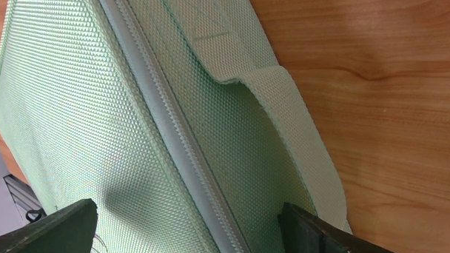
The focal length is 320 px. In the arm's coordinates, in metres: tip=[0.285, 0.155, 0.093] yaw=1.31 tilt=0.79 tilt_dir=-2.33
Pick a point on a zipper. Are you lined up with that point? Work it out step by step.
Zipper: at (185, 157)
Going straight down, the gripper lands at: (186, 208)
Error right in the picture ≈ 0.011 m
Error up in the picture ≈ 0.036 m
Picture right, in the arm's axes = (cos(yaw), sin(yaw)) = (cos(1.31), sin(1.31)) = (0.258, 0.966)
Picture up, in the arm's axes = (-sin(yaw), cos(yaw)) = (-0.966, 0.258)
Move = error right × picture right + error up × picture up = 0.011 × (0.258, 0.966) + 0.036 × (-0.966, 0.258) = (-0.032, 0.020) m
New position = tip + move = (0.285, 0.155) + (-0.032, 0.020) = (0.253, 0.175) m
Length of the move = √((-0.032)² + 0.020²) = 0.038 m
Lined up (within 0.02 m)? 0.038 ≥ 0.02, so no
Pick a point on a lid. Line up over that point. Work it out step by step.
Lid: at (133, 179)
Going straight down, the gripper lands at: (186, 208)
Error right in the picture ≈ -0.013 m
Error up in the picture ≈ 0.019 m
Picture right, in the arm's axes = (cos(yaw), sin(yaw)) = (cos(1.31), sin(1.31)) = (0.258, 0.966)
Picture up, in the arm's axes = (-sin(yaw), cos(yaw)) = (-0.966, 0.258)
Move = error right × picture right + error up × picture up = -0.013 × (0.258, 0.966) + 0.019 × (-0.966, 0.258) = (-0.022, -0.008) m
New position = tip + move = (0.285, 0.155) + (-0.022, -0.008) = (0.263, 0.147) m
Length of the move = √((-0.022)² + (-0.008)²) = 0.023 m
Lined up to begin with (within 0.02 m)? 0.023 ≥ 0.02, so no
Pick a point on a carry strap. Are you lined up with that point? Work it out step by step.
Carry strap: at (289, 135)
Going straight down, the gripper lands at: (186, 208)
Error right in the picture ≈ 0.032 m
Error up in the picture ≈ 0.038 m
Picture right, in the arm's axes = (cos(yaw), sin(yaw)) = (cos(1.31), sin(1.31)) = (0.258, 0.966)
Picture up, in the arm's axes = (-sin(yaw), cos(yaw)) = (-0.966, 0.258)
Move = error right × picture right + error up × picture up = 0.032 × (0.258, 0.966) + 0.038 × (-0.966, 0.258) = (-0.028, 0.041) m
New position = tip + move = (0.285, 0.155) + (-0.028, 0.041) = (0.257, 0.196) m
Length of the move = √((-0.028)² + 0.041²) = 0.050 m
Lined up (within 0.02 m)? 0.050 ≥ 0.02, so no
